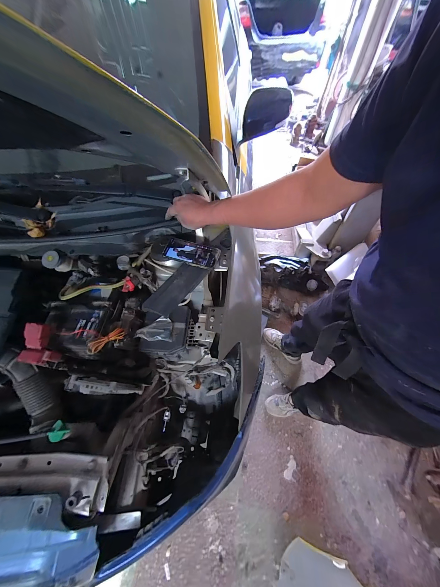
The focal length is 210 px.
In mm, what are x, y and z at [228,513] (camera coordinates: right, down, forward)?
(40, 1019, 953)

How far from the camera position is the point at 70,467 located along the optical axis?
477 mm

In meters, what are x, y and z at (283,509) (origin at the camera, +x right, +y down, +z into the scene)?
(0.292, 0.991, 0.945)

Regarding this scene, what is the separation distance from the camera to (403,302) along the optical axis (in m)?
0.249

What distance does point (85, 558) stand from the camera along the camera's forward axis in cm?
42.9

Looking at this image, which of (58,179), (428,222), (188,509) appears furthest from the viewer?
(58,179)

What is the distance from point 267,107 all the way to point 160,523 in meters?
1.338

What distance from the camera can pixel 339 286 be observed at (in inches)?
23.96

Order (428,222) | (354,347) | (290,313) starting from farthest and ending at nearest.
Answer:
(290,313)
(354,347)
(428,222)

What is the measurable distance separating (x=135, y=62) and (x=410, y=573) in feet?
10.309

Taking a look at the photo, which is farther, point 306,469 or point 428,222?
point 306,469

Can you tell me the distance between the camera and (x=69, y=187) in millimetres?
606

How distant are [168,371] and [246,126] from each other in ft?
3.045

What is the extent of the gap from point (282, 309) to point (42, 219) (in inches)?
52.16

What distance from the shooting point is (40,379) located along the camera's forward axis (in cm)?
58.4

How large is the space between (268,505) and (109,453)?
881 mm

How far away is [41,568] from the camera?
0.432m

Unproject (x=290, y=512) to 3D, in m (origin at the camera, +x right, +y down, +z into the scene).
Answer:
(0.323, 0.996, 0.937)

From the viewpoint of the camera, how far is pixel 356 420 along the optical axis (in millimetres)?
542

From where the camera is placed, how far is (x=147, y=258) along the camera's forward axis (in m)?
0.681

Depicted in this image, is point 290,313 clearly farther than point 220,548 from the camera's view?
Yes

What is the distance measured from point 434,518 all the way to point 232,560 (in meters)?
0.944

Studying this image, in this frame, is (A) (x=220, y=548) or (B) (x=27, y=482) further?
(A) (x=220, y=548)
